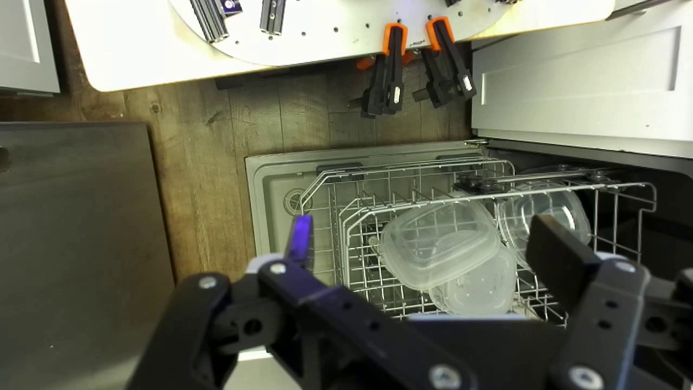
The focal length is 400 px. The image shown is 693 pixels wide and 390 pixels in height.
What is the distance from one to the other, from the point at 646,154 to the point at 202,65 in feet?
2.18

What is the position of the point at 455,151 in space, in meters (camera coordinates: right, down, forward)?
(0.313, -0.132, 1.166)

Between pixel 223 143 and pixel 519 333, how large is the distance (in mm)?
1145

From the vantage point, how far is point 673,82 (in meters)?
0.56

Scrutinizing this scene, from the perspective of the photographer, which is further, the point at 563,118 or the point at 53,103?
the point at 53,103

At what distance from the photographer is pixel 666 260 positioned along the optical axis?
2.184ft

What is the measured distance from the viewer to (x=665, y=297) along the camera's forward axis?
0.11m

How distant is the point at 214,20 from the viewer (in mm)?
386

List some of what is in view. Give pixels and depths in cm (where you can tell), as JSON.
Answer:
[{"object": "clear round container", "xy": [541, 209]}, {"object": "smaller pale dish", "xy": [484, 284], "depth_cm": 74.5}, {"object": "plastic bowl", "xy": [433, 247], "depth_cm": 71.0}, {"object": "pulled-out dish washing rack", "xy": [428, 199]}]

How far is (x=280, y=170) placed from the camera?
1.11 meters

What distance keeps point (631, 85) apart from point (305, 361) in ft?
2.40

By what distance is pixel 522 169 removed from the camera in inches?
38.98

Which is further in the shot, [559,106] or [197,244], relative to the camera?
[197,244]

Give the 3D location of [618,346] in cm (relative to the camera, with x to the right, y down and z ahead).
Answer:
(5.2, 2.9, 7.7)

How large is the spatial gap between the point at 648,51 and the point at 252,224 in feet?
3.30

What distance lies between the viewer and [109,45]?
0.40 meters

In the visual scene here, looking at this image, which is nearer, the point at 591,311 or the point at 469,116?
the point at 591,311

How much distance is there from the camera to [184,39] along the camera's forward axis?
1.328 ft
